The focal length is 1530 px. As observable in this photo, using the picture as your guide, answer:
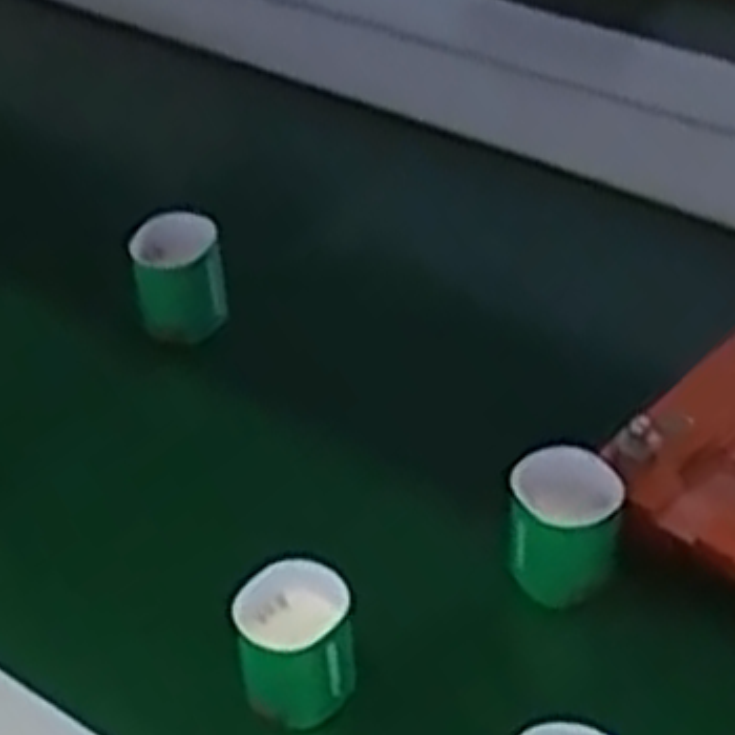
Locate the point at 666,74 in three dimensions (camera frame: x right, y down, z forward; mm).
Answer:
(115, -113, 613)

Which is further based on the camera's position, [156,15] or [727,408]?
[156,15]

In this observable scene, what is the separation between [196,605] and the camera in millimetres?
517

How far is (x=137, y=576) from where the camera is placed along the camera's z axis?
523mm

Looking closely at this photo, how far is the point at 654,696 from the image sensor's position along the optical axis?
16.95 inches

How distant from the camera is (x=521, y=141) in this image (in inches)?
25.57

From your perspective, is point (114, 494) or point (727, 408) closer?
point (727, 408)

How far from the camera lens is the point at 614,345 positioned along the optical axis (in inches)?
27.65

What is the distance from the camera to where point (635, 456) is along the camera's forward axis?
1.494ft

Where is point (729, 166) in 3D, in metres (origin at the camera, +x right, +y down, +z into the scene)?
(0.141, -0.078, 0.622)

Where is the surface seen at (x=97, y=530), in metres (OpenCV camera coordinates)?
(-0.093, 0.056, 0.524)

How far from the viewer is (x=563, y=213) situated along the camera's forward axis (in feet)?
2.296

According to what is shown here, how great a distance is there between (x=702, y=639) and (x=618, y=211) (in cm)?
29.1

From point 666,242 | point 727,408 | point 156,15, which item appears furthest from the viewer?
point 156,15

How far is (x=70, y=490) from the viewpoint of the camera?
524mm

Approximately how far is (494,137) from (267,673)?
0.314 m

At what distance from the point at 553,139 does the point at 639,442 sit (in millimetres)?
219

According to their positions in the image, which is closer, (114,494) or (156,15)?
(114,494)

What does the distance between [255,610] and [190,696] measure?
0.112 metres

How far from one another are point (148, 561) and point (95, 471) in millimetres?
36

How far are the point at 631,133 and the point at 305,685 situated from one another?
0.309 metres

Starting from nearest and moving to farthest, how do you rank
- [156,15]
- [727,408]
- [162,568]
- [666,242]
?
1. [727,408]
2. [162,568]
3. [666,242]
4. [156,15]

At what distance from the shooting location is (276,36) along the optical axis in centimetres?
69.7
